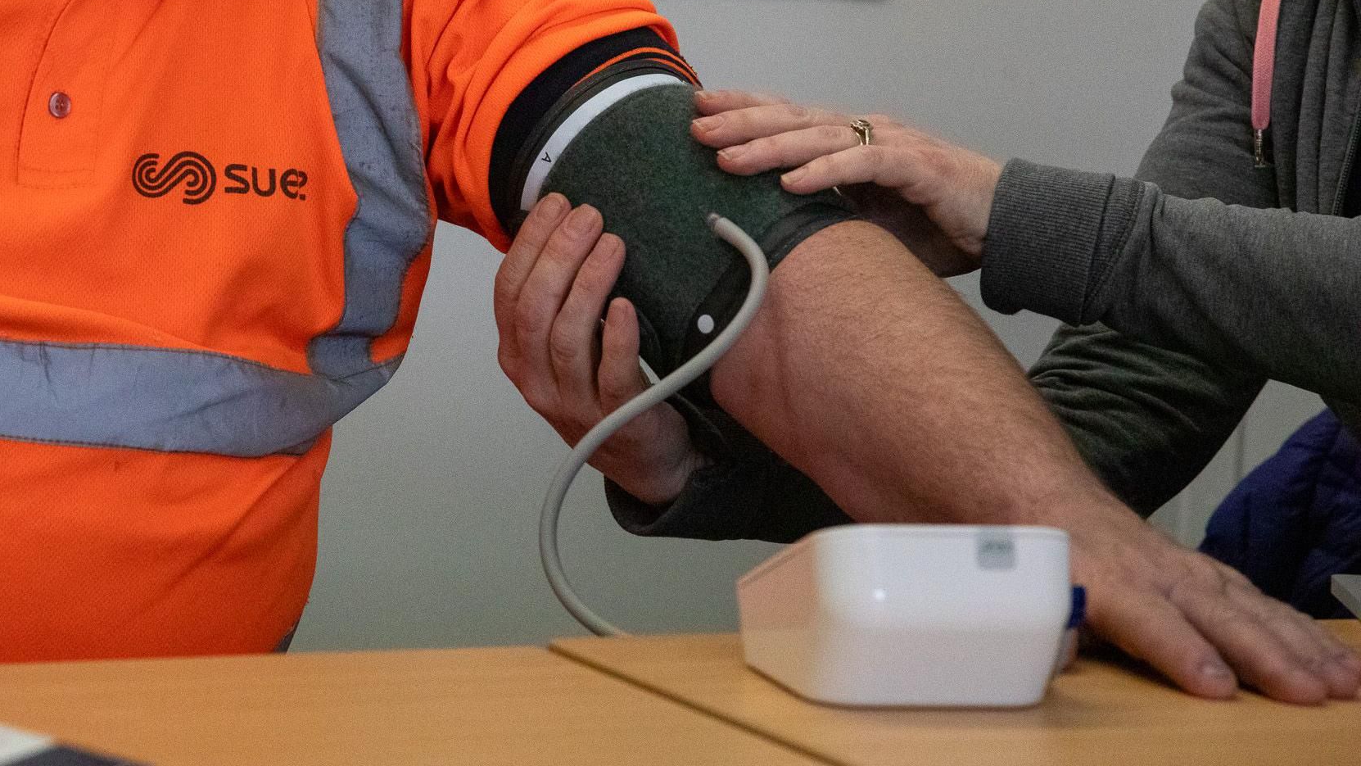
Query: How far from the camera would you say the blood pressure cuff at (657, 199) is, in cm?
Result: 126.8 cm
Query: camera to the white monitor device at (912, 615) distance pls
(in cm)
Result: 92.6 cm
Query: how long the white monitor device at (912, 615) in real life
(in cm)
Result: 13.7 cm
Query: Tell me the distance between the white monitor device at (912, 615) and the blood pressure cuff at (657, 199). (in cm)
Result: 39.6 cm
